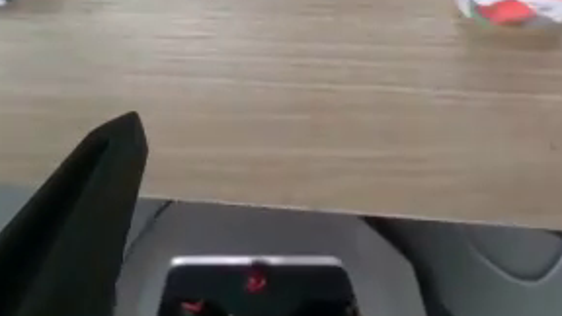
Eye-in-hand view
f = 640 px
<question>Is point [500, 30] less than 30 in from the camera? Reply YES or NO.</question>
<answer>YES</answer>
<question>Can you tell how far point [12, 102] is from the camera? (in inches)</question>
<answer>It's about 16.0 in away.</answer>
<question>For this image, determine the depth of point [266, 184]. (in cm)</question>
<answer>The depth is 35.5 cm.</answer>
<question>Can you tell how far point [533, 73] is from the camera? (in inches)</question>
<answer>About 12.4 in.</answer>
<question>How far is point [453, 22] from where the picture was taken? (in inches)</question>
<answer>About 12.9 in from the camera.</answer>
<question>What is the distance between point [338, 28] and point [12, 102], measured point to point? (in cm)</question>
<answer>Straight line: 20.7 cm.</answer>
